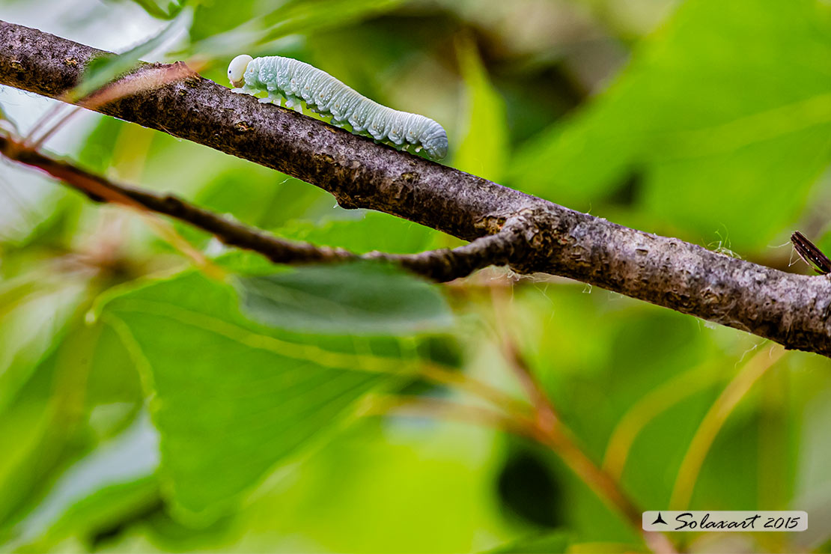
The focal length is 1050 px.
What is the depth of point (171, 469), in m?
0.173
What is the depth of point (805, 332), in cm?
11.6
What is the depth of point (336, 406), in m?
0.171
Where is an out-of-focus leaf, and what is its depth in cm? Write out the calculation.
Pixel: (238, 385)
Opposite edges: (103, 320), (409, 374)
Apparent span = √((409 − 103)² + (374 − 320)²) = 311 px
Actual span ≈ 5.0 cm
Depth = focal length × actual span ÷ apparent span = 1050 × 5.0 ÷ 311 = 16.9 cm
